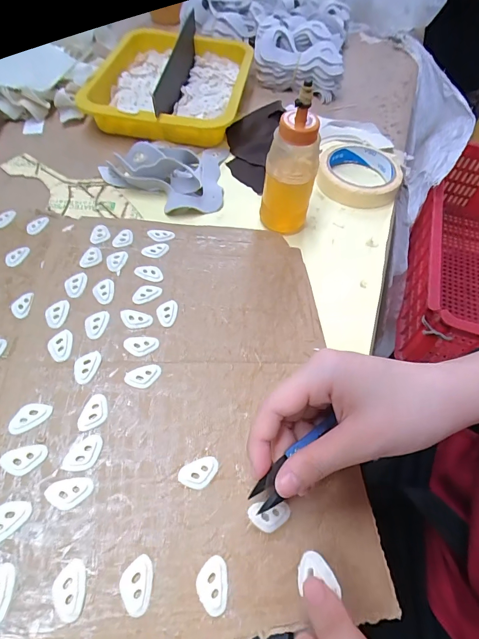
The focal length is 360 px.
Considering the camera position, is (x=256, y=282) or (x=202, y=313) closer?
(x=202, y=313)

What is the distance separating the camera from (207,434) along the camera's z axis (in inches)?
9.69

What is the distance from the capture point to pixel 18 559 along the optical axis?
0.193 m

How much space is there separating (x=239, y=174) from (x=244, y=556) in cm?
39.2

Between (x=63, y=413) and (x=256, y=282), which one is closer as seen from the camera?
(x=63, y=413)

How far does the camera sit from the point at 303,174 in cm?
33.0

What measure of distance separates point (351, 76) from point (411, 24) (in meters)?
0.404

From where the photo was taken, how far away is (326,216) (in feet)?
1.338

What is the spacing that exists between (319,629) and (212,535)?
0.287 feet

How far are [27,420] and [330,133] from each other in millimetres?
487

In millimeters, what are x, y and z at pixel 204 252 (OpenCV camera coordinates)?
(-34, -65, 346)

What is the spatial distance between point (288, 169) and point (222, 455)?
25.4cm

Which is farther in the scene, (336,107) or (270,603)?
(336,107)

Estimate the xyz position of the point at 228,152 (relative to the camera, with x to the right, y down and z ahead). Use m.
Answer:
(-0.014, -0.213, 0.457)

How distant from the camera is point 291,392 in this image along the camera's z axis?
0.204 metres

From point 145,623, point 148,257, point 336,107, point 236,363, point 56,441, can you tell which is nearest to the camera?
point 145,623

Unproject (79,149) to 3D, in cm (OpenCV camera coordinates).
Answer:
(-20.7, -22.0, 46.3)

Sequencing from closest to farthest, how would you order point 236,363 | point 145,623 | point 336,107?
point 145,623
point 236,363
point 336,107

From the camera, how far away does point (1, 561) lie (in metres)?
0.192

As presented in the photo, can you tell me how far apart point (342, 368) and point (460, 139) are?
75.9cm

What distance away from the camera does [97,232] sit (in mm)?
337

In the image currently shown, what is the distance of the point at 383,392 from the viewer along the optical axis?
19.2cm

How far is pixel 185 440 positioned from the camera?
0.793ft
